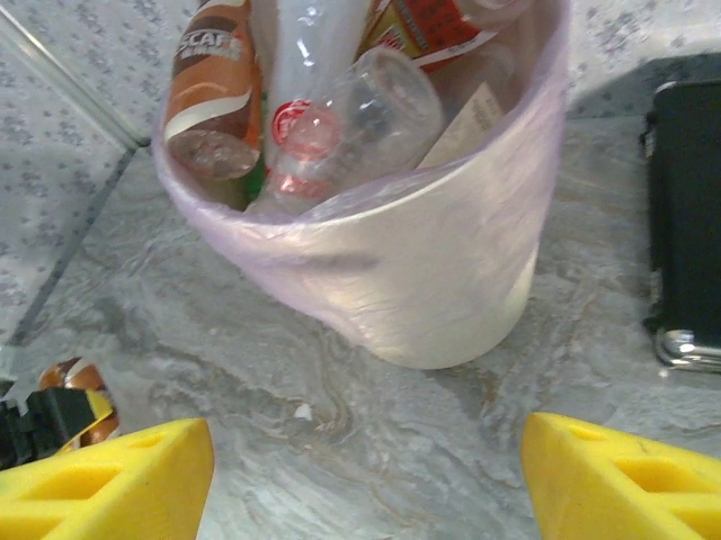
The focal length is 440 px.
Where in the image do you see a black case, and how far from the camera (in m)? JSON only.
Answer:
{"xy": [686, 214], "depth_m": 0.388}

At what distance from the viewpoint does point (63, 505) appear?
5.9cm

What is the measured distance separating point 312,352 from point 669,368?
0.356 metres

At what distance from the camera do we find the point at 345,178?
228 mm

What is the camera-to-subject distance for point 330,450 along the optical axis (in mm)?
453

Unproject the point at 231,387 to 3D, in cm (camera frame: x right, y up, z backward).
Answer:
(-15.7, -14.1, -52.7)

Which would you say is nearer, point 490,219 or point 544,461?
point 544,461

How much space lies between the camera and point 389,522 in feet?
1.324

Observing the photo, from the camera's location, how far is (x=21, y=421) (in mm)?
399

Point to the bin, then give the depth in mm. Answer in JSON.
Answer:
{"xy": [439, 282], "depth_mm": 252}

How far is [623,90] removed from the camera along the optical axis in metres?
0.523

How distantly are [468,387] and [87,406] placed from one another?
387 millimetres

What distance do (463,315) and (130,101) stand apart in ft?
2.499

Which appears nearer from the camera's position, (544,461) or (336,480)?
(544,461)

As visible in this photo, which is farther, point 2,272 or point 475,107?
point 2,272

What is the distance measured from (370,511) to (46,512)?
0.408 meters

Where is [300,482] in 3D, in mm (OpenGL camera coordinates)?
(-63, -216, -447)

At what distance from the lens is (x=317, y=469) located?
0.448 metres

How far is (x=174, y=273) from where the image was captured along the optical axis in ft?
2.147
